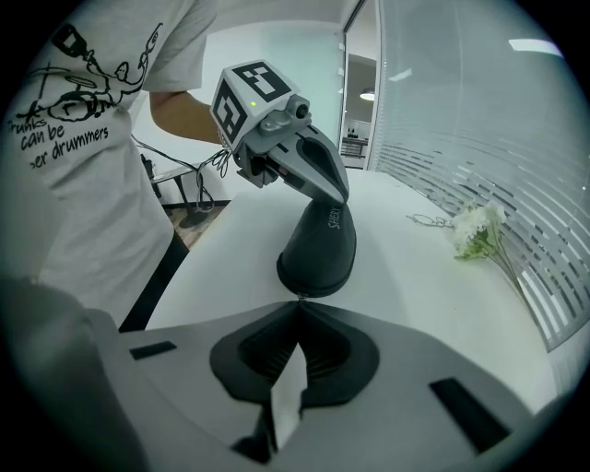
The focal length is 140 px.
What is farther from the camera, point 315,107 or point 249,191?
point 315,107

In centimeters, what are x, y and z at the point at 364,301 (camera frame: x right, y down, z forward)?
(6.9, 7.0, 12.6)

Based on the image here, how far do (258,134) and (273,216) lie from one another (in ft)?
0.533

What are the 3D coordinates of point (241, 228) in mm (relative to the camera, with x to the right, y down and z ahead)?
(-103, -11, 247)

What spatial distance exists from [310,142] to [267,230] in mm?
152

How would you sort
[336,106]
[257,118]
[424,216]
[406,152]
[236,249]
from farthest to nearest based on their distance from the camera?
[336,106], [406,152], [424,216], [236,249], [257,118]

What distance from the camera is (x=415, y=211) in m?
0.280

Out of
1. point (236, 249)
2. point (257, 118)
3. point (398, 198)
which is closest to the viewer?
point (257, 118)

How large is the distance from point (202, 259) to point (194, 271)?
2.3cm

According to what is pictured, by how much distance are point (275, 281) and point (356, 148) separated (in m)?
1.844

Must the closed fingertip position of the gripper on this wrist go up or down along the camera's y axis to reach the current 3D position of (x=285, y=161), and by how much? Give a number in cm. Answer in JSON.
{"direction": "up", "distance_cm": 12.9}

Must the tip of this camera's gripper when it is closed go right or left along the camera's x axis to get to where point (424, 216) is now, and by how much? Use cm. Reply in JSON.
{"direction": "right", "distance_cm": 30.8}

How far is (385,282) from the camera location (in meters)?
0.142

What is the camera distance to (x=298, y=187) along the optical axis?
0.161 meters

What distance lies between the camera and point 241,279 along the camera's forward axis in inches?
6.30

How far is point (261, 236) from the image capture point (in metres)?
0.225

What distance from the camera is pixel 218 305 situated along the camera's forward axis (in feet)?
0.436

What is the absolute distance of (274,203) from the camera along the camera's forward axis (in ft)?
1.059

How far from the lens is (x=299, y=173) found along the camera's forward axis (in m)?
0.141

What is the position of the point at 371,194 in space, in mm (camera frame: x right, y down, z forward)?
(204, -108, 354)

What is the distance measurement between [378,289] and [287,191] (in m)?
0.324

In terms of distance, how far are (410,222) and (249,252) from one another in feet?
1.018

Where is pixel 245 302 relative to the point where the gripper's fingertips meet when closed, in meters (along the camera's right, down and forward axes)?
(-0.048, 0.021, 0.029)

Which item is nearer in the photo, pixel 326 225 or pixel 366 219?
pixel 326 225

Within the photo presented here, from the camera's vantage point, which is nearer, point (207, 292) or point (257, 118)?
point (257, 118)

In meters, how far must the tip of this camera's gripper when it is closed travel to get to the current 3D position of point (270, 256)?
0.090

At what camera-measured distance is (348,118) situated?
1371 mm
